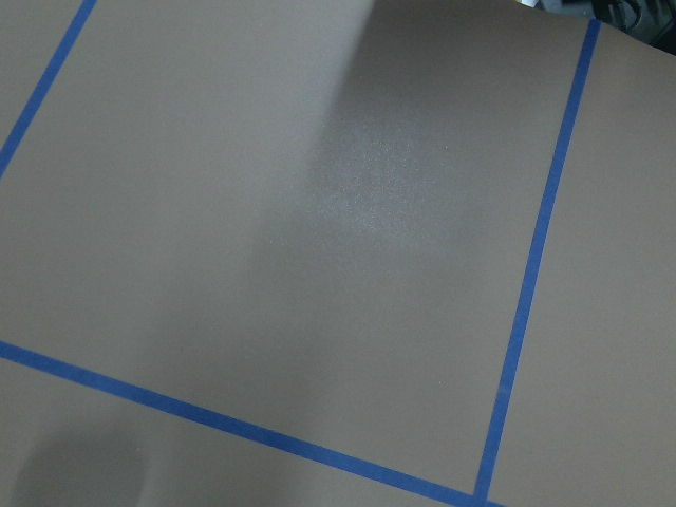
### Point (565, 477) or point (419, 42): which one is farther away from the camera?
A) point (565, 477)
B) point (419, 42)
B

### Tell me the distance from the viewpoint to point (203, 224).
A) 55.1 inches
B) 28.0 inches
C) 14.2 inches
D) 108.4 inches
C

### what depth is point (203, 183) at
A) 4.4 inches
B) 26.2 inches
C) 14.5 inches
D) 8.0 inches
C

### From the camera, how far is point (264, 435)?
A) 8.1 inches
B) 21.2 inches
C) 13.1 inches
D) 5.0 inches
C

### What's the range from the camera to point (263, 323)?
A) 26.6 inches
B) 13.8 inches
B

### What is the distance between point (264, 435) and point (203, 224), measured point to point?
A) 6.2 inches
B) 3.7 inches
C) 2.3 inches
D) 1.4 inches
A

